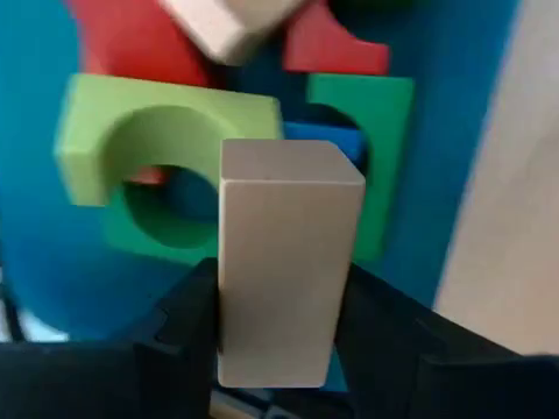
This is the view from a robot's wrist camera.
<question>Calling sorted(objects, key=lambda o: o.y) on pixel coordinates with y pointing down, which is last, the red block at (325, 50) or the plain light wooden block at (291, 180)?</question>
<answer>the plain light wooden block</answer>
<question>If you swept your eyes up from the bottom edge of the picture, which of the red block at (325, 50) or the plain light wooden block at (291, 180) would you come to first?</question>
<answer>the plain light wooden block</answer>
